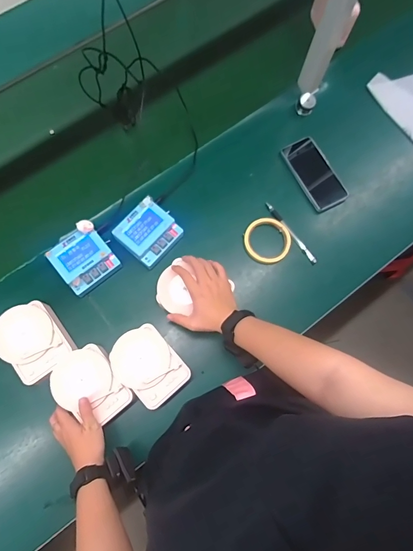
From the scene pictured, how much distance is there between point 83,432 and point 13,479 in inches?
7.26

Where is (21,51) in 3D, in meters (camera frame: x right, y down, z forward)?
(-0.437, -0.526, 0.792)

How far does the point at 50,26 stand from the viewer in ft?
2.599

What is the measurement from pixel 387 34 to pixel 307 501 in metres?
1.416

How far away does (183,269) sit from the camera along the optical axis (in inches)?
23.31

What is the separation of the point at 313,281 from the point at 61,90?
74.4 centimetres

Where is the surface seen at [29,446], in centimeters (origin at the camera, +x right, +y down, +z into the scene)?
(-31.4, 30.4, 57.3)

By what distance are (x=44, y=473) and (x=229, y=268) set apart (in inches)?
19.80

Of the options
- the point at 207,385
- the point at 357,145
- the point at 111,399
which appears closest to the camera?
the point at 111,399

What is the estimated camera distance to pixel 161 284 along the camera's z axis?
2.005 ft

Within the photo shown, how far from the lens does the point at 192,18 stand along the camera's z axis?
37.84 inches

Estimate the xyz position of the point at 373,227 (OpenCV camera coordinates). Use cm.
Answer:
(36.5, -10.4, 75.2)

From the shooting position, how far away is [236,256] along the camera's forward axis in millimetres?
685

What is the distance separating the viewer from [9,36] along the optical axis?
764 mm

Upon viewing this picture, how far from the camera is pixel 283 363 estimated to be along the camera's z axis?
45.8cm

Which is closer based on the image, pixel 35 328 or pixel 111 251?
pixel 35 328

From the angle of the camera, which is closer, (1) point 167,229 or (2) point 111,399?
(2) point 111,399

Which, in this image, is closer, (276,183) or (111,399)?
(111,399)

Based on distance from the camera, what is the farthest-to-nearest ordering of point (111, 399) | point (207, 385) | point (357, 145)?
point (357, 145)
point (207, 385)
point (111, 399)

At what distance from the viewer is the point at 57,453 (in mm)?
572

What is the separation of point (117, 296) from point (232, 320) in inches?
9.50

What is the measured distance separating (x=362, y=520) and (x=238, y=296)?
0.484 meters

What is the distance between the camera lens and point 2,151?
0.831 metres
